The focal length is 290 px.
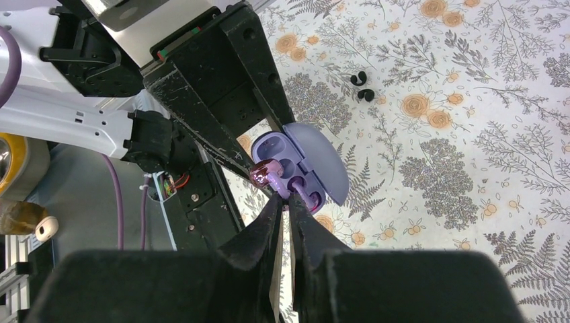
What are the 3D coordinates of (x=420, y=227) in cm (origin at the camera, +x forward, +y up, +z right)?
(39.7, -8.5, 18.2)

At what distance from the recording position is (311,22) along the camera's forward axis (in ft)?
1.862

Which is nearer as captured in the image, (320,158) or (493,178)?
(320,158)

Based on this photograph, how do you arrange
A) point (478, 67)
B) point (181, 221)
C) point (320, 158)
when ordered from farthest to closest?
point (181, 221), point (478, 67), point (320, 158)

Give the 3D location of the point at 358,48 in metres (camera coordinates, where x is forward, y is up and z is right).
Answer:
(0.513, 0.206, 0.125)

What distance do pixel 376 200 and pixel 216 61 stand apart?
32.2 centimetres

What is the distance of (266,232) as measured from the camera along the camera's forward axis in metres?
0.093

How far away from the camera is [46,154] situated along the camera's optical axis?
729 millimetres

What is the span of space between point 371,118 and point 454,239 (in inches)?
8.36

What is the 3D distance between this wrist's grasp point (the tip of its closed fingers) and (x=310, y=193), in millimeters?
48

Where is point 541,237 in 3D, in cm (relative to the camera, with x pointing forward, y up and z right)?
(34.7, -8.7, 30.6)

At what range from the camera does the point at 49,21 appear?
0.248 meters

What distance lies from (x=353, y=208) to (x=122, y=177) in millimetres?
503

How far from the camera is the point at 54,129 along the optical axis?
37.8cm

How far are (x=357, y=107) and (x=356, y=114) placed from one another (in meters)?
0.014

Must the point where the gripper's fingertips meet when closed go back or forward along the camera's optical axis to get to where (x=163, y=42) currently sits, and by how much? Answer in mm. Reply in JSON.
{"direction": "forward", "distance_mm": 20}

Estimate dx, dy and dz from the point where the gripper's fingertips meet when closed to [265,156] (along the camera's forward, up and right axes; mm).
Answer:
(36, 24, -14)

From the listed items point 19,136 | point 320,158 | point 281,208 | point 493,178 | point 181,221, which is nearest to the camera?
point 281,208

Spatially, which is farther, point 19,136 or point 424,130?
point 19,136

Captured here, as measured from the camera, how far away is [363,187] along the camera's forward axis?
17.34 inches

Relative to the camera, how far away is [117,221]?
1.978 ft

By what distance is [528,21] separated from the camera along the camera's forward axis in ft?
1.388

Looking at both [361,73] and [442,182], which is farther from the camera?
[361,73]

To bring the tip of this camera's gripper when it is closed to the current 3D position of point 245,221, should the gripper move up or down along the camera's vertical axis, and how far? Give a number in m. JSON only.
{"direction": "down", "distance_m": 0.077}

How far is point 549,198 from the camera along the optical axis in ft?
1.163

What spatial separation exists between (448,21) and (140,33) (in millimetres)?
486

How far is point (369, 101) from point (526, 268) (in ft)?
0.995
